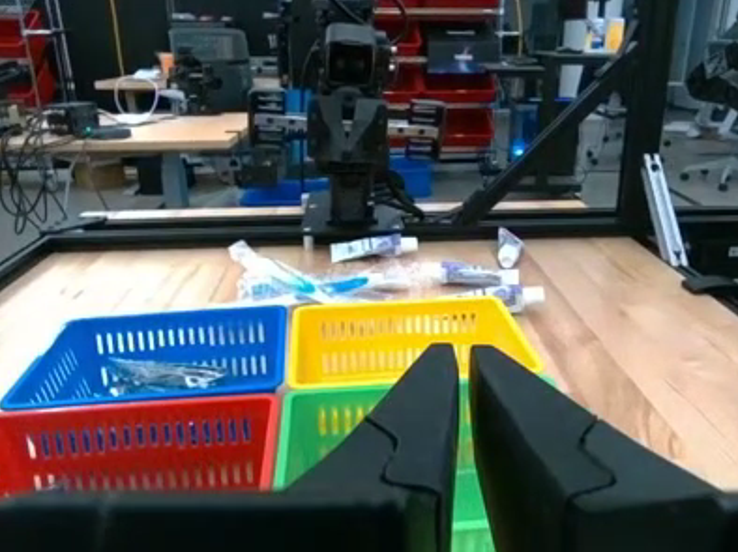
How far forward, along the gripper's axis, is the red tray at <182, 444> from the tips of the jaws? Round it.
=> 18 cm
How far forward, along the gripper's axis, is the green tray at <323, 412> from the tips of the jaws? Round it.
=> 19 cm
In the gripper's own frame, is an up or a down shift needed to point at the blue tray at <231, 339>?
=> Down
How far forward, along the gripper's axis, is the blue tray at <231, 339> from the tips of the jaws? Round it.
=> 30 cm
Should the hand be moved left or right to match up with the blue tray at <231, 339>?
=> Left
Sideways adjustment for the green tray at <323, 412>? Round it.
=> Left: 6 cm
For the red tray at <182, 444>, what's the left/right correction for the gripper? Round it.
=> Left: 13 cm
